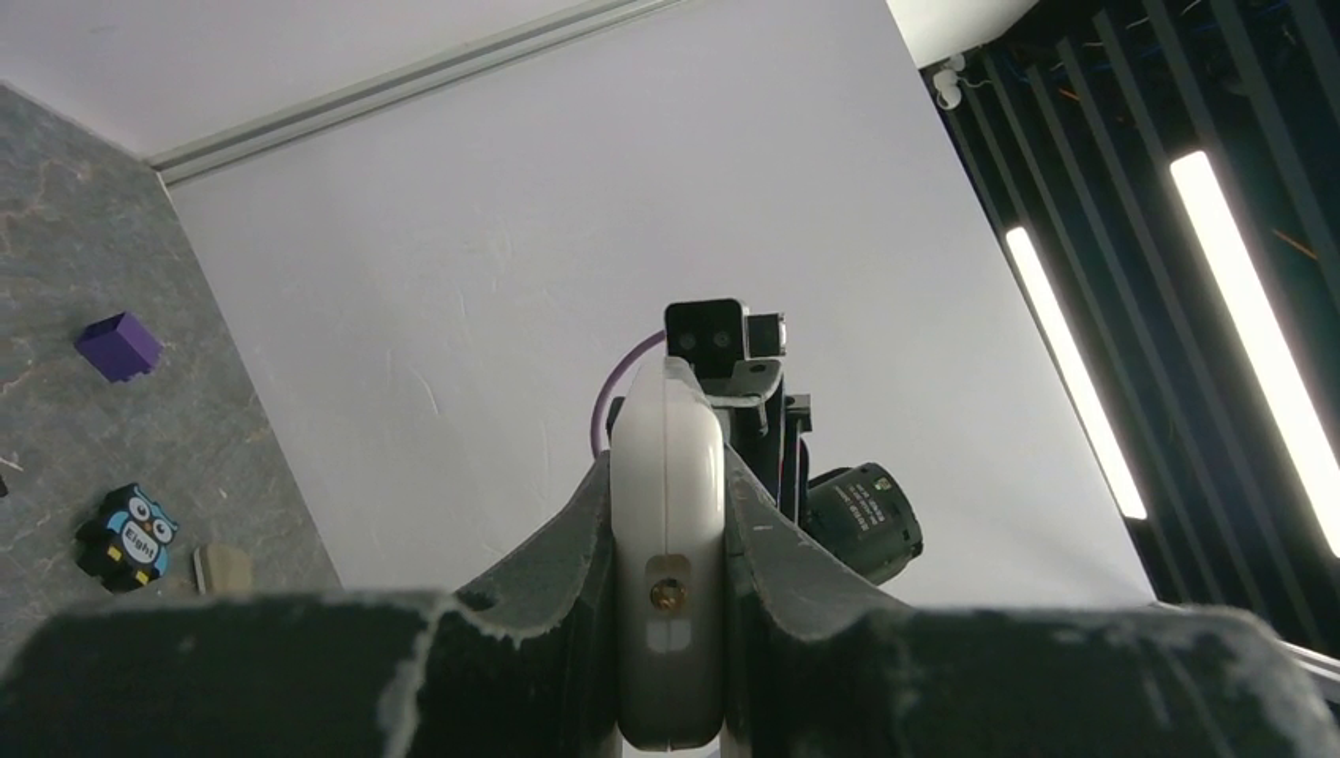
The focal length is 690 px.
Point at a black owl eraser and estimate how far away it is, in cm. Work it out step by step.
Position in the image: (127, 536)
Endpoints: (96, 577), (160, 507)
Span in pixels = sqrt((160 - 96)^2 + (577 - 507)^2) = 95 px
Physical span: about 6.1 cm
Distance = focal length * physical span / span in pixels = 690 * 6.1 / 95 = 44.3 cm
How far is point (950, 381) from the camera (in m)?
0.91
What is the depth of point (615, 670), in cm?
9.9
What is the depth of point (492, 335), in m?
0.83
